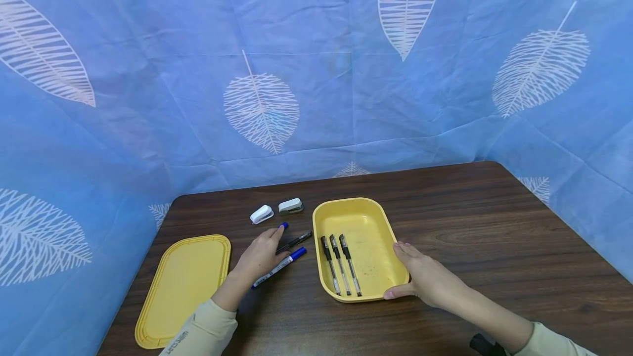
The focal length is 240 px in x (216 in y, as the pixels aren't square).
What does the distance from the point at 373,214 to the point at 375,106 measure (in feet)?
0.95

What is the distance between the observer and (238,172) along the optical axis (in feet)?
2.21

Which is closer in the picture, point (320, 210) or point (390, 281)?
point (390, 281)

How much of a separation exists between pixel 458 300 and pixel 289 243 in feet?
1.15

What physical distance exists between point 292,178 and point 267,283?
0.33 m

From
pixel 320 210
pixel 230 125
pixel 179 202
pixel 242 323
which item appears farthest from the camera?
pixel 179 202

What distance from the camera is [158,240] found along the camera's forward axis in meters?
0.62

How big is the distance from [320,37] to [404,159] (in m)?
0.41

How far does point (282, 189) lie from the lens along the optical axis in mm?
710

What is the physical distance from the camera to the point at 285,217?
0.65 metres

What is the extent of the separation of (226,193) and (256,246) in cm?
31.4

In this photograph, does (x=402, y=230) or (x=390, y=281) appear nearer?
(x=390, y=281)

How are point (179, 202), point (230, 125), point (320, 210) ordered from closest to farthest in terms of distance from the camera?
point (230, 125) → point (320, 210) → point (179, 202)

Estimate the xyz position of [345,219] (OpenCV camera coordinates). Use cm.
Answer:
(9.1, 11.4, 59.8)

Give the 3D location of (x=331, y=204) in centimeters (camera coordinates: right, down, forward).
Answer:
(5.9, 7.7, 62.0)

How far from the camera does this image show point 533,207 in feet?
1.88

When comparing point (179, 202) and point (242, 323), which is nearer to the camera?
point (242, 323)

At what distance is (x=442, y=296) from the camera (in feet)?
1.08

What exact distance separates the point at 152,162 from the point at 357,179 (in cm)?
56.2

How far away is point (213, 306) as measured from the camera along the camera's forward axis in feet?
1.21

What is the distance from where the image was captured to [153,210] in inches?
25.40

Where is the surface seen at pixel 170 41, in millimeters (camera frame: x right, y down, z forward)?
(-247, -269, 418)

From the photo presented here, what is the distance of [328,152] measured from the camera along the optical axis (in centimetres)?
63.6
